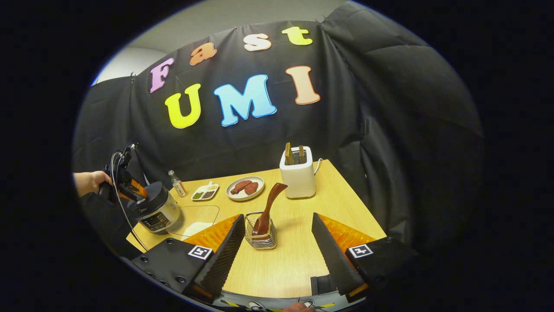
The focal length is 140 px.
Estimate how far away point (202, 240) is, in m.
0.078
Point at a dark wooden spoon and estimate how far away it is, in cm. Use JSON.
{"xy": [260, 230], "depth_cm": 30.4}
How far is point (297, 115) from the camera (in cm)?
80.9
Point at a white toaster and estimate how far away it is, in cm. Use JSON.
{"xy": [297, 173], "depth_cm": 48.1}
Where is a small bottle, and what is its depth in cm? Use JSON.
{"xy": [175, 181], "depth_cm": 65.8}
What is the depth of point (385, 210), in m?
0.617
